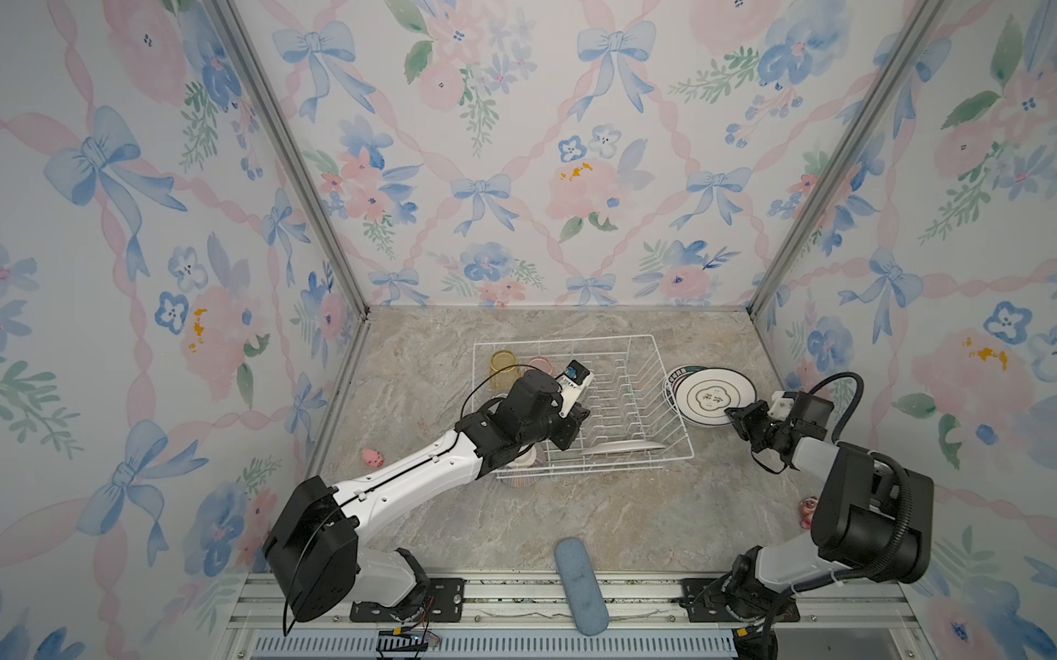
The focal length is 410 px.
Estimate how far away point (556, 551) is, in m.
0.798
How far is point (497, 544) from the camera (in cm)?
81.8
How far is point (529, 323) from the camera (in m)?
1.198
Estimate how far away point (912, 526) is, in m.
0.450
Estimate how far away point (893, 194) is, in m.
0.796
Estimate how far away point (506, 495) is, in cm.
88.3
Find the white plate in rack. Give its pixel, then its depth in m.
(628, 445), 0.818 m
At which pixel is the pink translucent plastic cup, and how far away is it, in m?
(539, 362), 0.968 m
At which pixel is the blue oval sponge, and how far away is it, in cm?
(576, 570), 76.3 cm
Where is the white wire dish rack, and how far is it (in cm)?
(636, 416), 98.0 cm
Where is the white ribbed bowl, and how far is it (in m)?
(527, 459), 0.853 m
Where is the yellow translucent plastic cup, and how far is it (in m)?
(502, 359), 0.988 m
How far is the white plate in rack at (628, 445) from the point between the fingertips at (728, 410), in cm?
29.4
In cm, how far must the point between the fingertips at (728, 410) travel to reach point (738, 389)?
6.5
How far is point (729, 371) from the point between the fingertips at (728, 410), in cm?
10.6
